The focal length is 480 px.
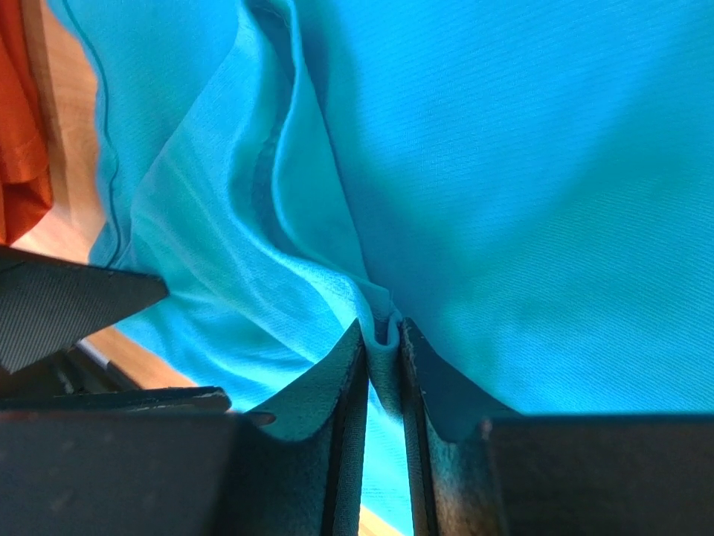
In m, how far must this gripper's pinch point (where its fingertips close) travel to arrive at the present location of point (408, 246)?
0.026

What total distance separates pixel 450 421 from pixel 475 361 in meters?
0.093

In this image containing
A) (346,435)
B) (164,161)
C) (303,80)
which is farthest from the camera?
(164,161)

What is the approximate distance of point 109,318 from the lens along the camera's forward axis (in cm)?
24.7

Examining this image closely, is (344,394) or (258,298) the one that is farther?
(258,298)

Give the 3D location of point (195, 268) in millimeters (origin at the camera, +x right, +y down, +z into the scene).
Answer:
(-72, 0, 221)

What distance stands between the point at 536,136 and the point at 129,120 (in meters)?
0.170

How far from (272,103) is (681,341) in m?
0.139

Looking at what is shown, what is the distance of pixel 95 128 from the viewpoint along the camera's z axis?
22.7 centimetres

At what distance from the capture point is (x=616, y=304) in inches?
4.92

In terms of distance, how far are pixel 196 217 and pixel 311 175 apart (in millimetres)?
72

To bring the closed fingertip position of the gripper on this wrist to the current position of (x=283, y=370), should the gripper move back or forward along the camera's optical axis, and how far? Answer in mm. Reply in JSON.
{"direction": "forward", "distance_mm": 72}

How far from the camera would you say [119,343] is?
12.92 inches

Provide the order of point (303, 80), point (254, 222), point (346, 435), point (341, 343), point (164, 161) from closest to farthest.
point (346, 435) → point (341, 343) → point (303, 80) → point (254, 222) → point (164, 161)

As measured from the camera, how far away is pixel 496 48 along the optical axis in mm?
116

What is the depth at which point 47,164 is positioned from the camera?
0.849 ft

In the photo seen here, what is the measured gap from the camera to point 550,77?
0.366 feet

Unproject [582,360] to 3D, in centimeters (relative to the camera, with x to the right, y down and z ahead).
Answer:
(6.7, 2.7, 13.8)

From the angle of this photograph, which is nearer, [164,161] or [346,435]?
[346,435]

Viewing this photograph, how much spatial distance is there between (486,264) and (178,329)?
0.180 m

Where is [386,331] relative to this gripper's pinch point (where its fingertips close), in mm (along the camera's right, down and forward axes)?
(0, 4, 5)

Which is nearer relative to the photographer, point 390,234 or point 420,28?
point 420,28

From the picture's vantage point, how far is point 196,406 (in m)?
0.183

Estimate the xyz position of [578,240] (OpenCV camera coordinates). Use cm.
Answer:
(5.9, -0.7, 12.4)

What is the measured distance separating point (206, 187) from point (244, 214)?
0.030m

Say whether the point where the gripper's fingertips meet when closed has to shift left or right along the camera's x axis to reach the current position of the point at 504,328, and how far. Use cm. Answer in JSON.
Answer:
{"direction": "right", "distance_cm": 3.7}

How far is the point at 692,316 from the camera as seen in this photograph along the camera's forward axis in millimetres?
117
